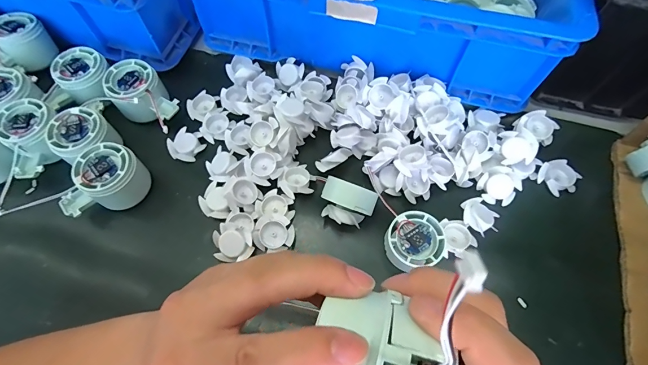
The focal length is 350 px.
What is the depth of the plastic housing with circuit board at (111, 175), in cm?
36.8
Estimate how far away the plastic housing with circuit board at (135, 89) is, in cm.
41.2
